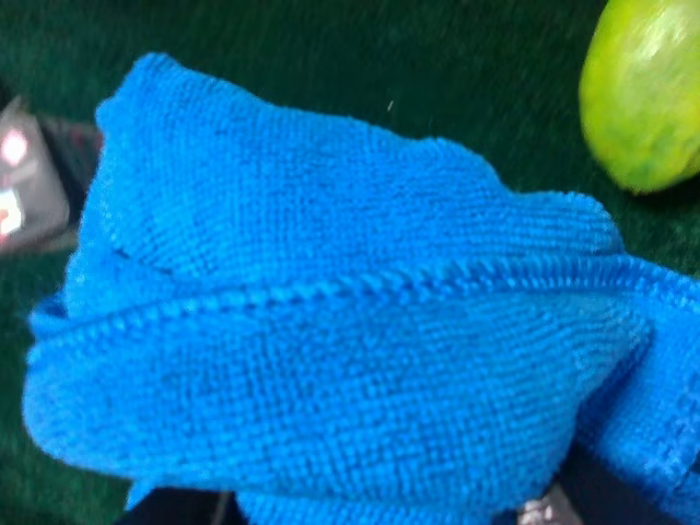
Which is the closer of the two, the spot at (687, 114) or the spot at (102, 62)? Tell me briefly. Should be the spot at (687, 114).
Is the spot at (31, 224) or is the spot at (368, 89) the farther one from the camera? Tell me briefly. The spot at (368, 89), I'd say.
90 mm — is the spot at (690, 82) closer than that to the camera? no
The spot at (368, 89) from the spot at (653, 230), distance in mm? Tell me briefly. Close to 140 mm.
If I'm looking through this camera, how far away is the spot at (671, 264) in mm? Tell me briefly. Roughly 292 mm.
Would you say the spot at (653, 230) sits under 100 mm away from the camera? no
